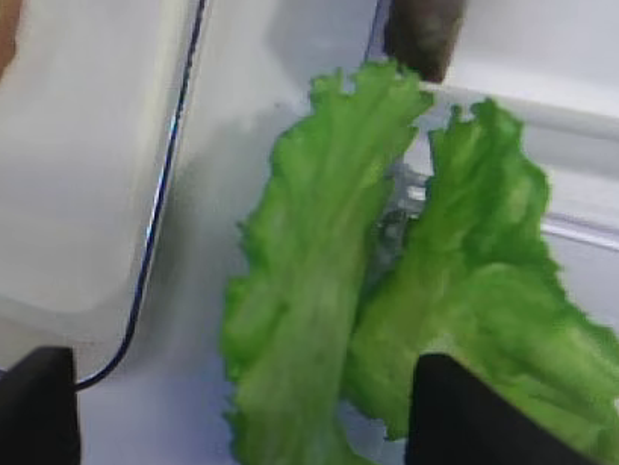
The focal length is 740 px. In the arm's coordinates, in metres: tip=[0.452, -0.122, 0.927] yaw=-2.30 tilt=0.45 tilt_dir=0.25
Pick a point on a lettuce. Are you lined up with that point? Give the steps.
Lettuce: pixel (401, 306)
Spot straight below the gripper: (264, 377)
Error right in the picture ≈ 0.014 m
Error up in the picture ≈ 0.001 m
Picture right, in the arm's axes = (cos(yaw), sin(yaw)) = (cos(-2.30), sin(-2.30)) = (-0.666, -0.746)
Picture up, in the arm's axes = (-sin(yaw), cos(yaw)) = (0.746, -0.666)
Move = error right · picture right + error up · picture up = 0.014 · (-0.666, -0.746) + 0.001 · (0.746, -0.666) = (-0.009, -0.011) m
Goal = tip + move = (0.452, -0.122) + (-0.009, -0.011) = (0.443, -0.133) m
Length of the move = √((-0.009)² + (-0.011)²) = 0.014 m
Lined up (within 0.02 m)? 0.014 < 0.02, so yes
